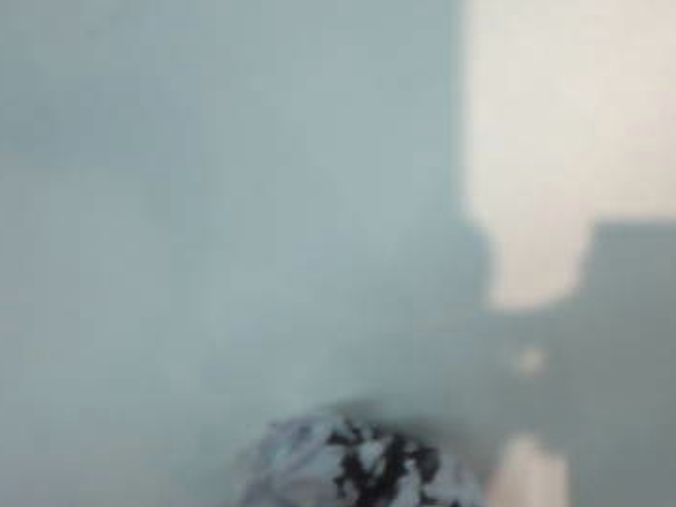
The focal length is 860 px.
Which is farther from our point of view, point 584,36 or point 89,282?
point 89,282

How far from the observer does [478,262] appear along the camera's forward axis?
0.427 feet

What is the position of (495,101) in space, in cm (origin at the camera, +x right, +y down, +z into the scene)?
(2.2, -2.2, 12.1)

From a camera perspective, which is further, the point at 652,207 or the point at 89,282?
the point at 89,282

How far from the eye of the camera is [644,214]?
12.3 cm

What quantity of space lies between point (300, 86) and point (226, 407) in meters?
0.056

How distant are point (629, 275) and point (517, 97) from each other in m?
0.032

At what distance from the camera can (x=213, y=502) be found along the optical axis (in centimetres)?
15.4

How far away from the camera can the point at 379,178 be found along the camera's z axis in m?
0.128

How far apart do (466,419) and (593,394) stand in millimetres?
21

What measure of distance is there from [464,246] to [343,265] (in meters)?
0.019

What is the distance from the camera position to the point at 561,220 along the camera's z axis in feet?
0.411

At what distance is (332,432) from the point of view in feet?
0.430

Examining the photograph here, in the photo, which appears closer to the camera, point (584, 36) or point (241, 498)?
point (584, 36)

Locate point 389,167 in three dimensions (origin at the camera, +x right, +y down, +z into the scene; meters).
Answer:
(0.008, -0.013, 0.127)

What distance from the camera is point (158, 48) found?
0.419 feet

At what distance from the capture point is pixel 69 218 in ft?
0.457

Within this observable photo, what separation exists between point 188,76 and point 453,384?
0.203ft

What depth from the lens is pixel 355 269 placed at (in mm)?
134

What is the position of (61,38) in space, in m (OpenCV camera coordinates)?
(-0.038, -0.030, 0.130)

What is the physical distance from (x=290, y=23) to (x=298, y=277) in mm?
38
